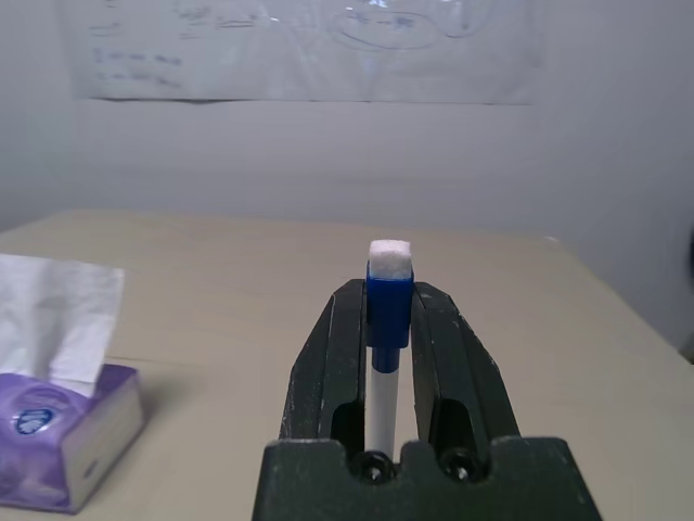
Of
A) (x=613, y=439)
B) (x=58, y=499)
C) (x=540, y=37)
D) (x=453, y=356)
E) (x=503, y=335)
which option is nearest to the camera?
(x=453, y=356)

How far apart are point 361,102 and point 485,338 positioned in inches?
36.68

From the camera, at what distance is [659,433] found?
15.49 inches

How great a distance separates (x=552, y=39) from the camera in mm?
1169

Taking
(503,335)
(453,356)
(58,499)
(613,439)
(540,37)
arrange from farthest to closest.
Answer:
(540,37), (503,335), (613,439), (58,499), (453,356)

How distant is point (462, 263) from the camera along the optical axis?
81.9cm

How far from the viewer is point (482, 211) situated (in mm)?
1348

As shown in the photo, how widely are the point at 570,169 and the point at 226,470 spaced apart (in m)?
1.296

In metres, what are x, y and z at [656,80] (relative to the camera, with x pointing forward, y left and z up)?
(1.181, -0.878, 0.491)

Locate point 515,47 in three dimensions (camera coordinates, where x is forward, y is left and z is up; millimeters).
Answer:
(1185, -489, 586)

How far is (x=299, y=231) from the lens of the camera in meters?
0.989

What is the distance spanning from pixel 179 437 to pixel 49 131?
1465 millimetres

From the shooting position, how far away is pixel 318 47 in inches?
48.94

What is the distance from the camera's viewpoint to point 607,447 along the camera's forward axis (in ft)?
1.233

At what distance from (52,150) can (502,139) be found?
1472mm

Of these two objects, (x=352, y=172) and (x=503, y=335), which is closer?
(x=503, y=335)

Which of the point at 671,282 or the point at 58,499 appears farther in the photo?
the point at 671,282

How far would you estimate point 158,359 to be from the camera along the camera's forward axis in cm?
49.3

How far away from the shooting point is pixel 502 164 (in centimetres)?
129.4

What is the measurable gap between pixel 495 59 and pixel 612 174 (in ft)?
1.616

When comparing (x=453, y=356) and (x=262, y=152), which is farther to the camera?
(x=262, y=152)

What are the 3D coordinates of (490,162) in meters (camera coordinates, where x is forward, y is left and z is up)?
(1.295, -0.455, 0.290)

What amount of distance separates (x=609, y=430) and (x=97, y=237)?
96.4 centimetres
